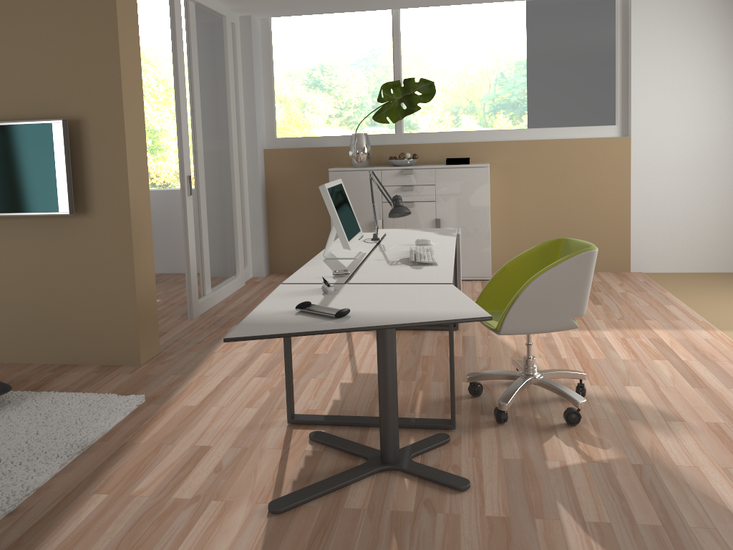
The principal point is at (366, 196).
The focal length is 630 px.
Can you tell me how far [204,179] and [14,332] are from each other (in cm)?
182

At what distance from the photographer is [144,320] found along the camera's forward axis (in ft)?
13.1

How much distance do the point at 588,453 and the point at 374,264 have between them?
134 centimetres

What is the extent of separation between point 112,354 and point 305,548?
7.63 ft

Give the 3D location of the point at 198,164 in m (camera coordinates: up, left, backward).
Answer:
(0.27, 1.37, -5.15)

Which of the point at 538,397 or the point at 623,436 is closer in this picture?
the point at 623,436

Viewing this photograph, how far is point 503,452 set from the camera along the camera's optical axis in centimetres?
269

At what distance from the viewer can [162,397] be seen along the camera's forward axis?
11.2 feet

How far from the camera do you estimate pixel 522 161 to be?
614 cm

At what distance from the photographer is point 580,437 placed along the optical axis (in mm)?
2806

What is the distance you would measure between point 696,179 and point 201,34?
4.68m

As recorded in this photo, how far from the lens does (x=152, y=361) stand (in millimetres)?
4008

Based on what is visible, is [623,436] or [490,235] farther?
[490,235]

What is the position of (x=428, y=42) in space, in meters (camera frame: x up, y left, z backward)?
(1.54, -0.62, -6.28)

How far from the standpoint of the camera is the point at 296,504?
2335 millimetres

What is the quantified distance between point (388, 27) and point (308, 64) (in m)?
0.90

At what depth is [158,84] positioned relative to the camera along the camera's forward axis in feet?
43.1

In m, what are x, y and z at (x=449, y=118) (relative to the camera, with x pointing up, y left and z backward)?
(0.79, -0.84, -6.32)

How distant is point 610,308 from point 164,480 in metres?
3.55

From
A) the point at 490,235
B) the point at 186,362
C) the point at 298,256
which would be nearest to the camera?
the point at 186,362

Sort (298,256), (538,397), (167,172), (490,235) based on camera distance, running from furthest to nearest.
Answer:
(167,172) > (298,256) > (490,235) > (538,397)

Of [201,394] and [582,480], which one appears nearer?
[582,480]

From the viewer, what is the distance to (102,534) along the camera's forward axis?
222cm
